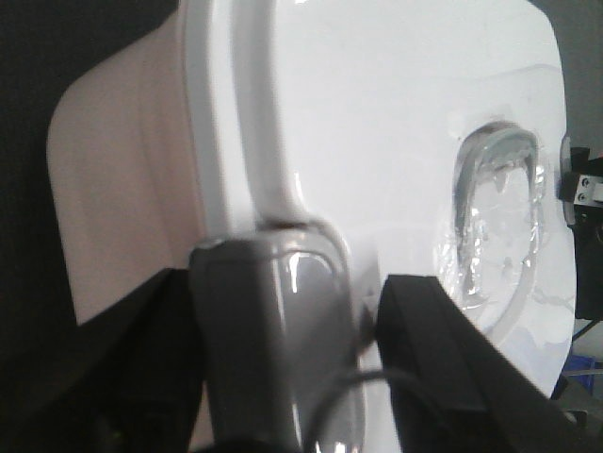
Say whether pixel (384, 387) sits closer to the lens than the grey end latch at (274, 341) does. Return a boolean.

false

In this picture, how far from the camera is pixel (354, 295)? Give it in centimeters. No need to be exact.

11 cm

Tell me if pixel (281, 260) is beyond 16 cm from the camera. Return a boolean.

false

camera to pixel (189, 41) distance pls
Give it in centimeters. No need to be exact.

9 cm

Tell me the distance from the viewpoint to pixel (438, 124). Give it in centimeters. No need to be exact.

17 cm

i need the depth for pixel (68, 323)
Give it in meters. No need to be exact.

0.20 m

